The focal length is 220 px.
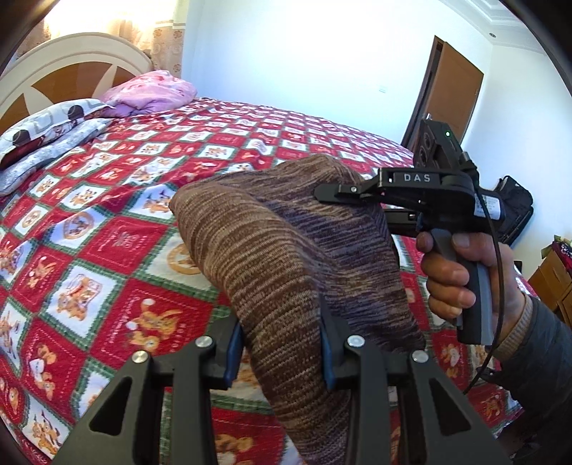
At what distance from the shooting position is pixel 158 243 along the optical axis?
233mm

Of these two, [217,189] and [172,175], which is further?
[172,175]

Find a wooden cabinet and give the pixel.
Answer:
[550,279]

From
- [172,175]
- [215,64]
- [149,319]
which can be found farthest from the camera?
[215,64]

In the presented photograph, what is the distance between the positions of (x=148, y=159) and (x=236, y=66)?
6.825 ft

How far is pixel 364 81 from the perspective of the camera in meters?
1.707

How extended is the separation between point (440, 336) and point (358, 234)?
203mm

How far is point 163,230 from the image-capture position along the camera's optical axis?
0.253m

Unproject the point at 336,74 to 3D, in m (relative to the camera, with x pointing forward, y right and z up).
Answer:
(1.704, 0.583, 1.741)

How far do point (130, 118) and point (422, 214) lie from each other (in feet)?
3.457

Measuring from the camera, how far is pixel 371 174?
55.4 cm

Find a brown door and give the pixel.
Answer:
(450, 96)

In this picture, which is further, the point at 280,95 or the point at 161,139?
the point at 280,95

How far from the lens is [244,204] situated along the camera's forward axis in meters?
0.136

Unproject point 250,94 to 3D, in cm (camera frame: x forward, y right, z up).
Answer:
(189.7, -30.4, 156.7)

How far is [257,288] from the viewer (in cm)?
10.0

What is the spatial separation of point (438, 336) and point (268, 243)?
265mm

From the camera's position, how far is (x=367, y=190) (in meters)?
0.160

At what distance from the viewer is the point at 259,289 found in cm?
10.0
